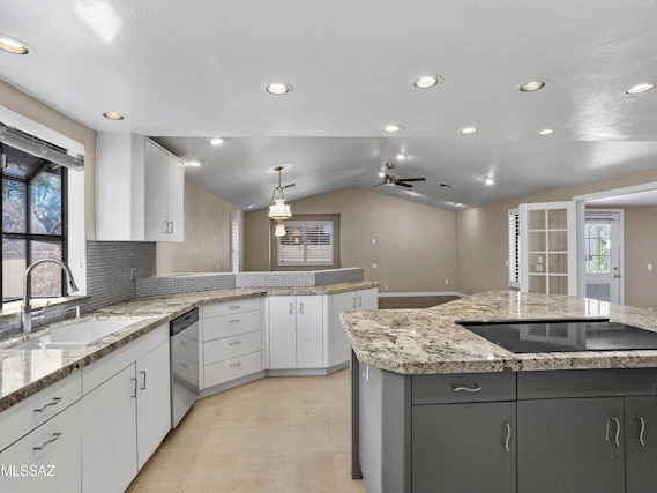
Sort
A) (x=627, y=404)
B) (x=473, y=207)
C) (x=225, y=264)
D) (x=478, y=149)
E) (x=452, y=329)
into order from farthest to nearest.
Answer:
(x=473, y=207) > (x=225, y=264) > (x=478, y=149) > (x=452, y=329) > (x=627, y=404)

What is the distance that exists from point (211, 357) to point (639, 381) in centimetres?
283

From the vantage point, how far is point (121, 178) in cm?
268

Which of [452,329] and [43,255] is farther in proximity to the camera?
[43,255]

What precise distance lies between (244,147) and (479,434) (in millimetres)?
3417

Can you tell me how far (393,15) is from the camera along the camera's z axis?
135cm

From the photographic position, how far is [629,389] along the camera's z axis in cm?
150

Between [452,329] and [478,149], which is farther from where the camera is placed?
[478,149]

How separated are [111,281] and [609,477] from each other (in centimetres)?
315

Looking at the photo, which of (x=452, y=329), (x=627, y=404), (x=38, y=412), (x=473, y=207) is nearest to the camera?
(x=38, y=412)

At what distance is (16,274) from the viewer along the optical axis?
7.07 ft

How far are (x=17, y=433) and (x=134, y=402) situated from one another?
84cm

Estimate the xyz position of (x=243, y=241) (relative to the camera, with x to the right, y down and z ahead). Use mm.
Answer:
(-2193, -120, 9499)

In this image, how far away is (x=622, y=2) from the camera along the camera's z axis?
4.24 feet

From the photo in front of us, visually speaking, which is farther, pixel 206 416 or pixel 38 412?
pixel 206 416

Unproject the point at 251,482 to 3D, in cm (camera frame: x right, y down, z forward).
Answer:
(-43, 131, 207)

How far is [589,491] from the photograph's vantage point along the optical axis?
4.87 ft

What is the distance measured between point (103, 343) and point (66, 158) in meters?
1.28

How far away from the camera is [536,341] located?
1673mm

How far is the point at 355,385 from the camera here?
2.05 metres

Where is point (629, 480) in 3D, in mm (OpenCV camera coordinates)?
(1204, 937, 1499)

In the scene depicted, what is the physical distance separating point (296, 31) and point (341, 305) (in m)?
2.85

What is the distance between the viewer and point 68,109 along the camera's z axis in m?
2.21
